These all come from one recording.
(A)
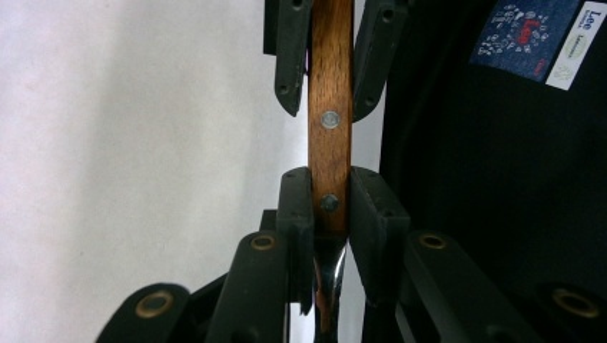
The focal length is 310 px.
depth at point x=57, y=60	16.4 centimetres
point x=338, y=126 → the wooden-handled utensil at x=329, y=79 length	1.4 centimetres
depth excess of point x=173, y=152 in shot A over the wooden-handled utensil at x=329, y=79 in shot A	7.0 centimetres
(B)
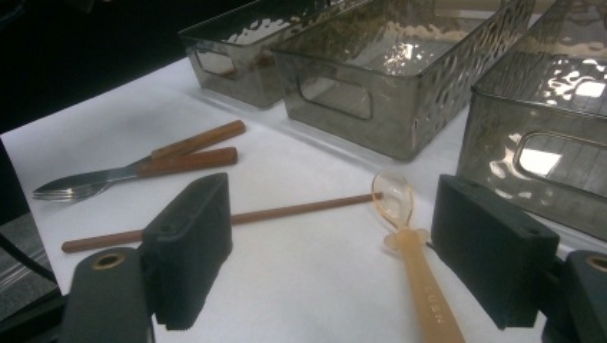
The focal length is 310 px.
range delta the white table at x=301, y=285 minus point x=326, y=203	-4.5 centimetres
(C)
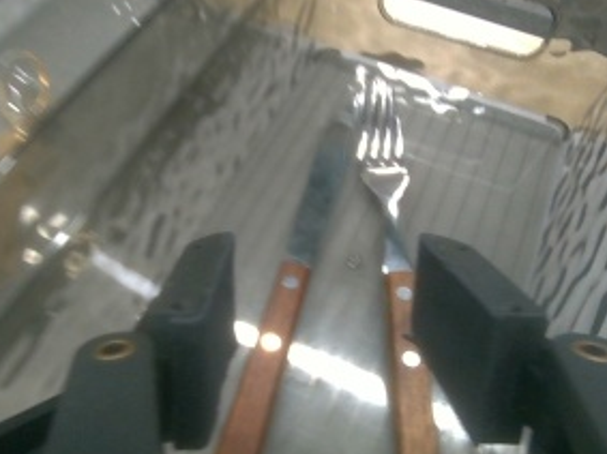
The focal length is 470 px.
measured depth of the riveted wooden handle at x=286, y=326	19.6 centimetres
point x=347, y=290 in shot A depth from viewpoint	15.1 centimetres
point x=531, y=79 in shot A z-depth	17.3 centimetres
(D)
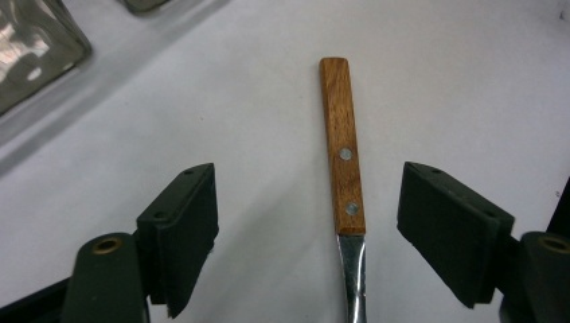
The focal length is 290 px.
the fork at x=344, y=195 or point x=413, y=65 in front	the fork at x=344, y=195
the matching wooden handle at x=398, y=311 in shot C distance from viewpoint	19.7 centimetres
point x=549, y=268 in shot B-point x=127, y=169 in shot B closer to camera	point x=549, y=268 in shot B
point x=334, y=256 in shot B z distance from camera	20.4 centimetres
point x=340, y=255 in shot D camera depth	13.0 centimetres
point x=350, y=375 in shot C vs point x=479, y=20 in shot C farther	point x=479, y=20 in shot C
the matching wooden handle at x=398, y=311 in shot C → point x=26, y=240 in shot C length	14.9 centimetres
